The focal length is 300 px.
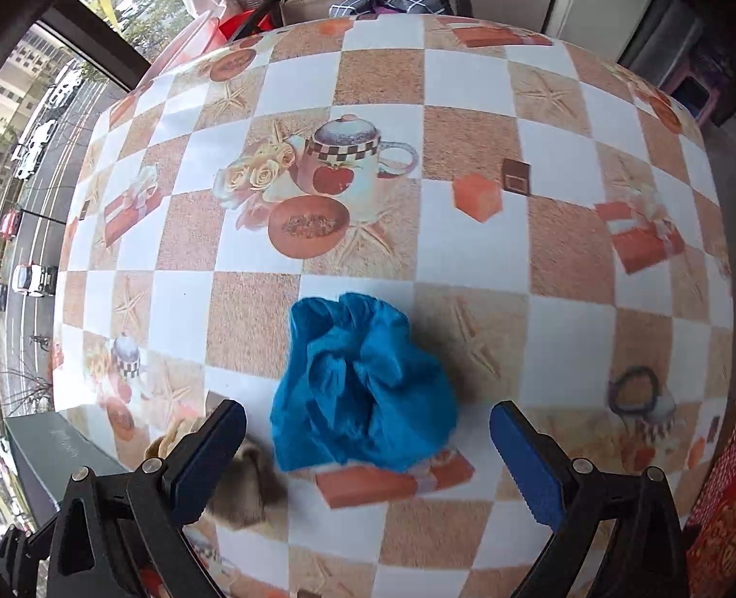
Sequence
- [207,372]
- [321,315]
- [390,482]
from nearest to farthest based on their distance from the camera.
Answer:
[321,315] < [390,482] < [207,372]

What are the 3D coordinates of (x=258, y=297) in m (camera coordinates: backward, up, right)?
(-0.173, 0.001, -0.067)

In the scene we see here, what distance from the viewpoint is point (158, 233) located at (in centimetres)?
19.3

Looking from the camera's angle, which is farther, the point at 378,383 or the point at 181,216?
the point at 181,216

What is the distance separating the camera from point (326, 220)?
17.1 cm

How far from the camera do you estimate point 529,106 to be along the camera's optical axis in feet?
0.517

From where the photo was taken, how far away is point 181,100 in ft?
0.672

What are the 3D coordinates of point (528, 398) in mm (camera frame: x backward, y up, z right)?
(-143, -55, 91)

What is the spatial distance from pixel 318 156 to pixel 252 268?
0.084 meters

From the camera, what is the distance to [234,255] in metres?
0.179

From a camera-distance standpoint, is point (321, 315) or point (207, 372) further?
point (207, 372)

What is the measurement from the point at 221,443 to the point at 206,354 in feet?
0.360

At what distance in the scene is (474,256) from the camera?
15.6 centimetres

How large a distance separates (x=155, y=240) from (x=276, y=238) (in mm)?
118

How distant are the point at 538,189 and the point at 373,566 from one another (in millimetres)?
272

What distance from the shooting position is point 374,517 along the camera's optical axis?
14.8 centimetres

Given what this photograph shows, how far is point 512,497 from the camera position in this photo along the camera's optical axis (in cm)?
13.6

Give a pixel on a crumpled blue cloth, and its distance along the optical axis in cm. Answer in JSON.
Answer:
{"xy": [364, 382], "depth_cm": 11.4}
